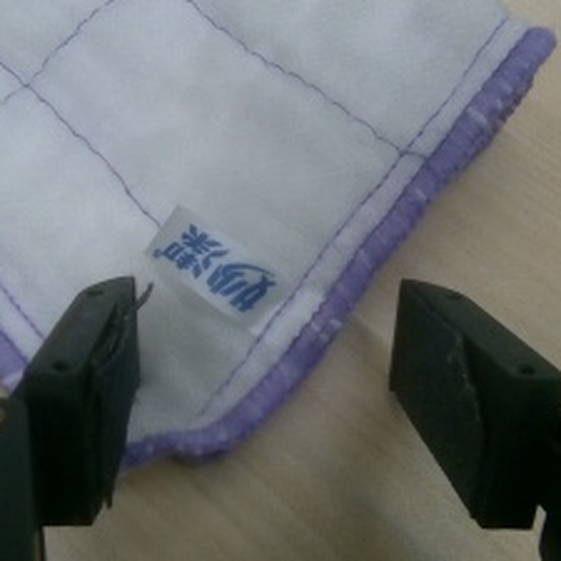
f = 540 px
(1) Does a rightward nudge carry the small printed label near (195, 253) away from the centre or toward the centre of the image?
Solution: Toward the centre
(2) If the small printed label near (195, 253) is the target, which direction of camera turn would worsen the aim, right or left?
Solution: Right
